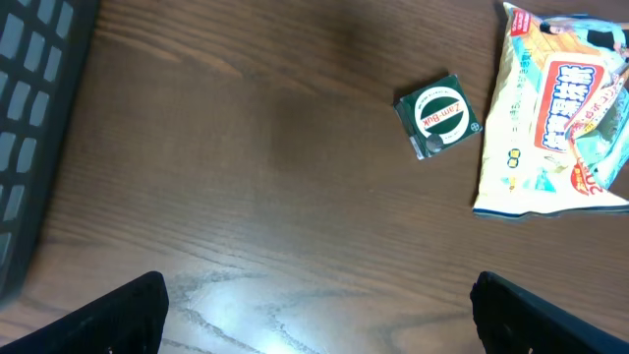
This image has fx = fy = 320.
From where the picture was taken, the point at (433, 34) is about 337 mm away.
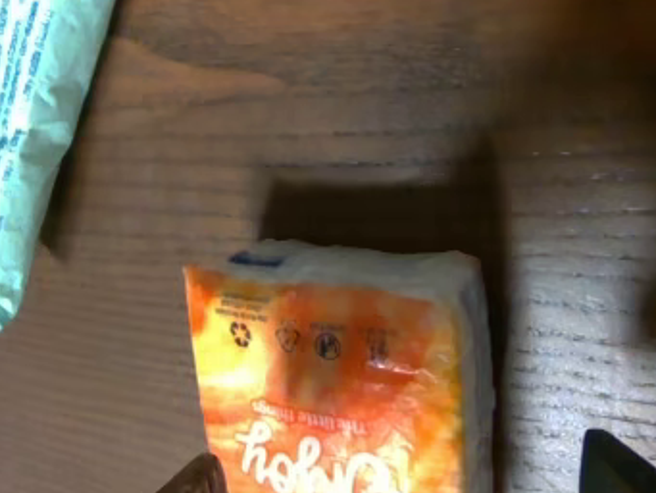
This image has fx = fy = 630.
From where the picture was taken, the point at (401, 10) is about 103 mm away.
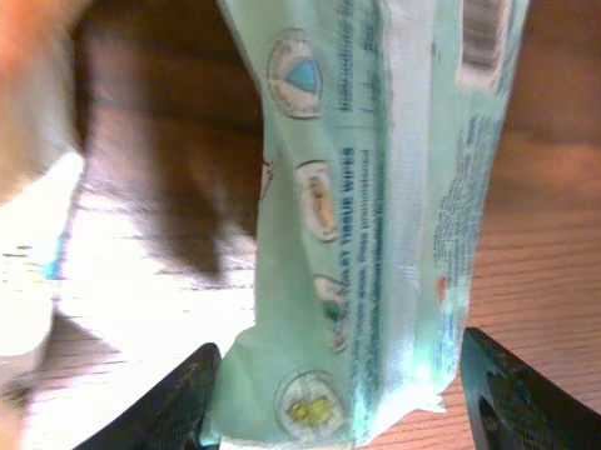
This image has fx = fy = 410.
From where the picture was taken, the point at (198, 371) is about 81 mm away.
